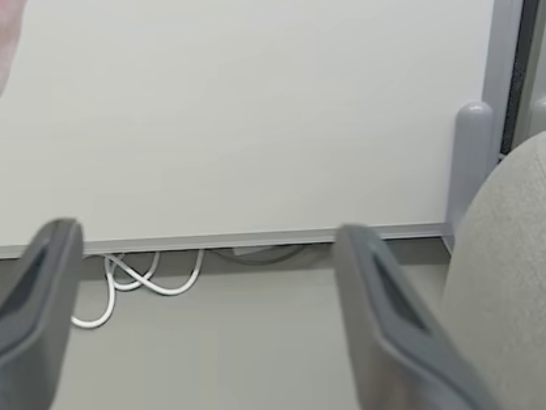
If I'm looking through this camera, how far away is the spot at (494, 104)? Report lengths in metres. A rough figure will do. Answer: 0.75
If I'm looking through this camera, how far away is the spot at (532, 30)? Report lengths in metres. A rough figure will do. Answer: 0.71
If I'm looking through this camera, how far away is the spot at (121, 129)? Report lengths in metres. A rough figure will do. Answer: 0.74
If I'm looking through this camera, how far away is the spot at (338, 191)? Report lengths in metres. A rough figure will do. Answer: 0.80
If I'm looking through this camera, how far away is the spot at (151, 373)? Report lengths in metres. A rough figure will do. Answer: 0.74
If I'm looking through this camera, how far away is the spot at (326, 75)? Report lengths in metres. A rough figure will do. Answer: 0.72
